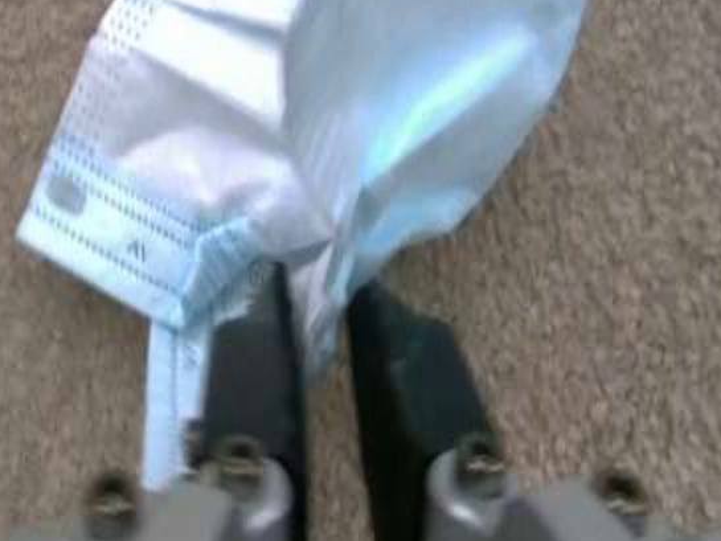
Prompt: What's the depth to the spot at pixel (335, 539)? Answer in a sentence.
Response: The spot at pixel (335, 539) sits 14.0 cm from the camera.

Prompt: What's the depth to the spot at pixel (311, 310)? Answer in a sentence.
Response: The spot at pixel (311, 310) sits 11.5 cm from the camera.

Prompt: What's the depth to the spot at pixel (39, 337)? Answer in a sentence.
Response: The spot at pixel (39, 337) sits 13.3 cm from the camera.

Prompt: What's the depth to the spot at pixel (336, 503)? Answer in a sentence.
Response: The spot at pixel (336, 503) sits 14.1 cm from the camera.

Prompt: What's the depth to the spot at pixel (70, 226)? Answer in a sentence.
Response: The spot at pixel (70, 226) sits 11.6 cm from the camera.

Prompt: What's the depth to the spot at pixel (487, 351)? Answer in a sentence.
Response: The spot at pixel (487, 351) sits 14.7 cm from the camera.

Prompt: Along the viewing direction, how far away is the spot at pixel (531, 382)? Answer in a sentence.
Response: The depth of the spot at pixel (531, 382) is 14.8 cm.

